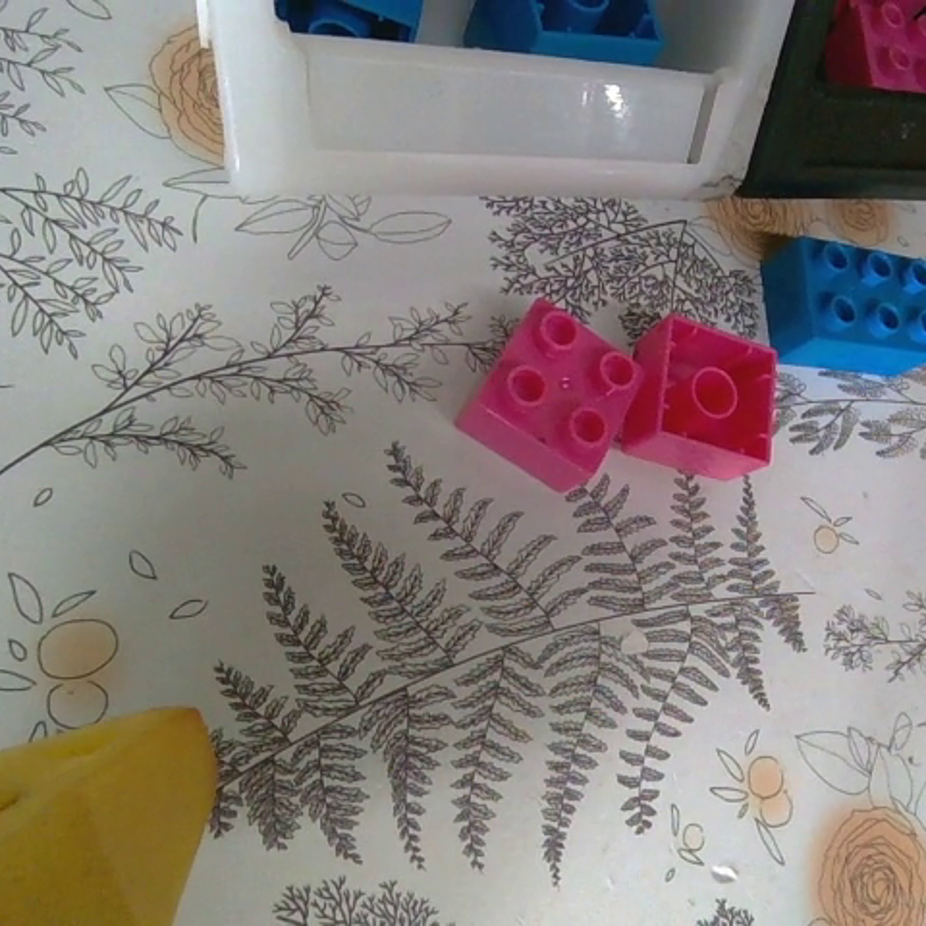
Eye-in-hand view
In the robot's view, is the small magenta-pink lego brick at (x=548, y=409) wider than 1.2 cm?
Yes.
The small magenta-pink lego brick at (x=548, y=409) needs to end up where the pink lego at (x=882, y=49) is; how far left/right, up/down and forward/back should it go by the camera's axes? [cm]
10.6 cm right; 12.2 cm up; 7.3 cm forward.
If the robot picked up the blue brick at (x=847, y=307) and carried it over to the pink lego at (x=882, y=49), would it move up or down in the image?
Up.
